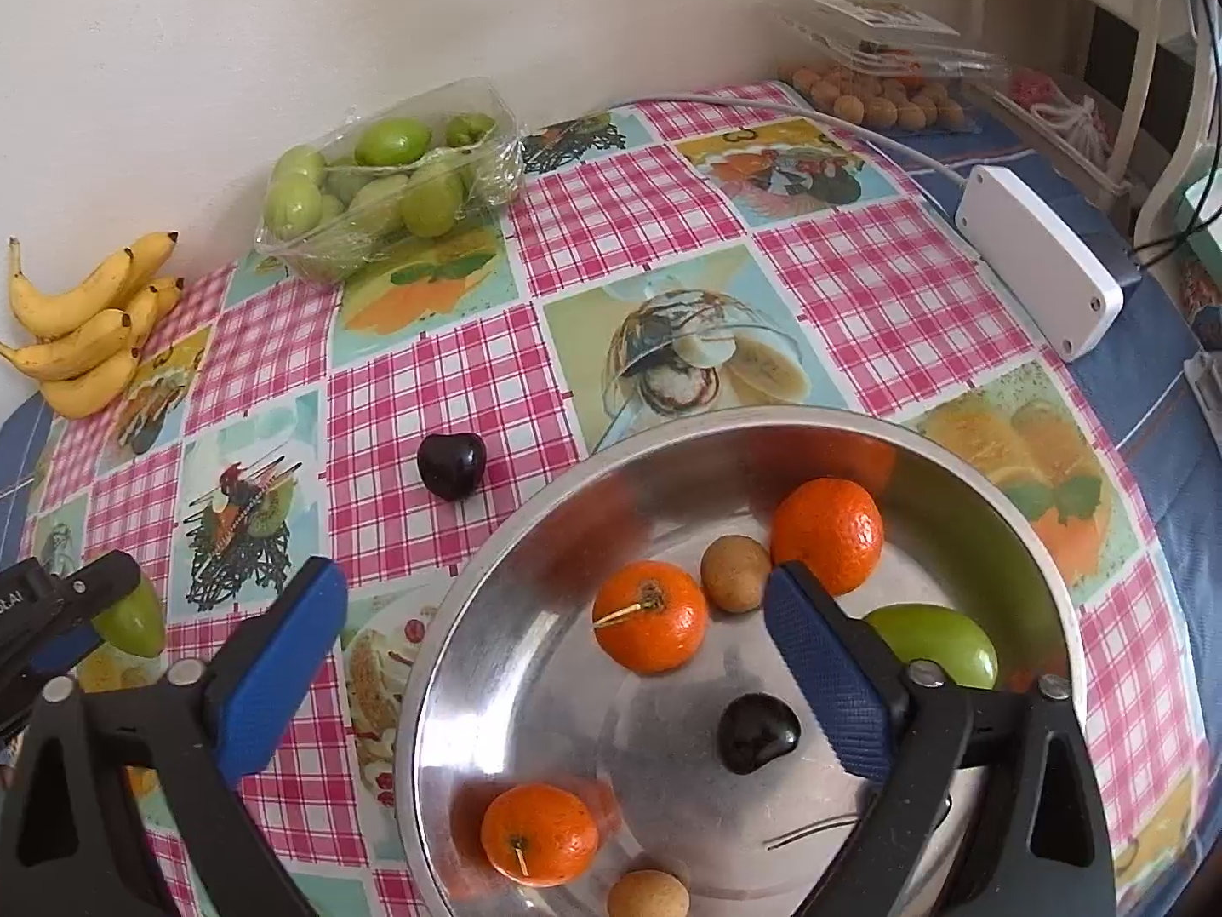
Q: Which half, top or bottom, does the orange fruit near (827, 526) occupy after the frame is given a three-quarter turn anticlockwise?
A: bottom
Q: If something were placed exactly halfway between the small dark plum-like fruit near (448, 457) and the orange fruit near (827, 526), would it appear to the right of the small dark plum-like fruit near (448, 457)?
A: yes
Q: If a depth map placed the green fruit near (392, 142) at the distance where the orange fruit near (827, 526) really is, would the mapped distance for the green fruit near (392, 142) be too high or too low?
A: too low
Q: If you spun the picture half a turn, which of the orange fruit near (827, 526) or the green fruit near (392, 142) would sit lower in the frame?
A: the green fruit
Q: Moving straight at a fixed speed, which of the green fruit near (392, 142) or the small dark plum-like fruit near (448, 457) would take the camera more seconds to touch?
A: the green fruit
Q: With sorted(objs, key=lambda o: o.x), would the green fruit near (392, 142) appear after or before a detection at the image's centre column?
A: before
